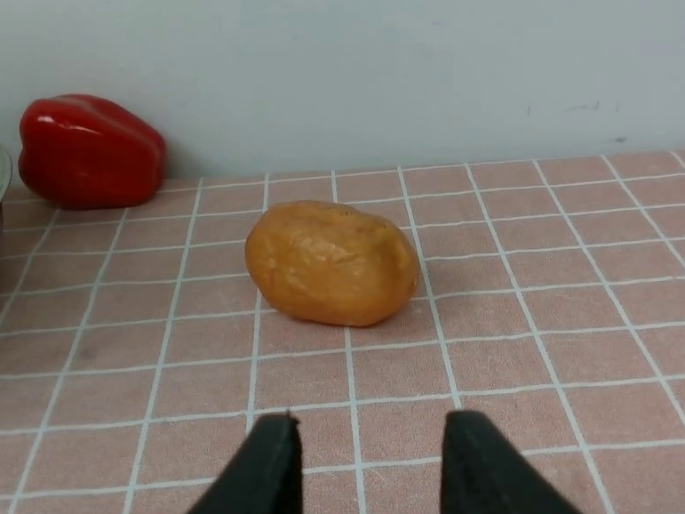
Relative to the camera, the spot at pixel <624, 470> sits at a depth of 318 mm.
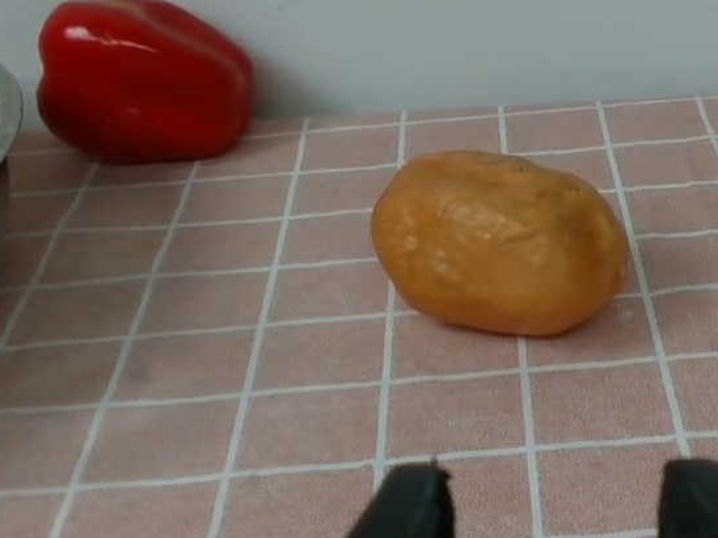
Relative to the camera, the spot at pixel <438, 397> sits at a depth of 380 mm.
